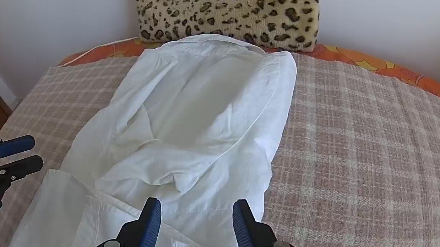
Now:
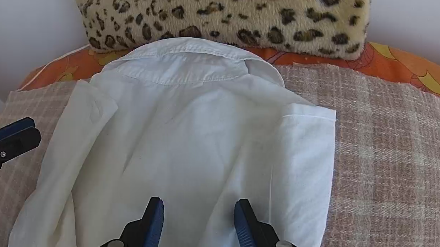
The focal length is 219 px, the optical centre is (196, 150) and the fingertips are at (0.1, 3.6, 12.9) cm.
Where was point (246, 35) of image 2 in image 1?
[249, 37]
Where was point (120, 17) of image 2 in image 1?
[171, 19]
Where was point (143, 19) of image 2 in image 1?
[187, 22]
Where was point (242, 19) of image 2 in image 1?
[247, 28]
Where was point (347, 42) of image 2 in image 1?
[304, 41]
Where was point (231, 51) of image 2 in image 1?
[241, 42]
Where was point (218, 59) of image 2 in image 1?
[234, 44]
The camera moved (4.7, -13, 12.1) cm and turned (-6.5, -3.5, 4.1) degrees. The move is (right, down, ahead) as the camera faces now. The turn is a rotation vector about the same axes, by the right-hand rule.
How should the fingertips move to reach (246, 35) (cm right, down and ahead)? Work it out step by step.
In image 1: (249, 37)
Lens distortion: too large to triangulate
Depth ≈ 18.1 cm
Right of the camera ≈ 4.7 cm
Down from the camera ≈ -10.8 cm
Offset = (right, down, depth) − fingertips = (4.7, -10.8, 18.1) − (0.1, 3.6, 12.9) = (4.6, -14.4, 5.2) cm
Between the fingers? no
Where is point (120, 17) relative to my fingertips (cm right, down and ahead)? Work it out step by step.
In image 1: (171, 19)
Lens distortion: too large to triangulate
Depth ≈ 22.5 cm
Right of the camera ≈ -9.4 cm
Down from the camera ≈ -16.6 cm
Offset = (right, down, depth) − fingertips = (-9.4, -16.6, 22.5) − (0.1, 3.6, 12.9) = (-9.5, -20.2, 9.6) cm
Between the fingers? no
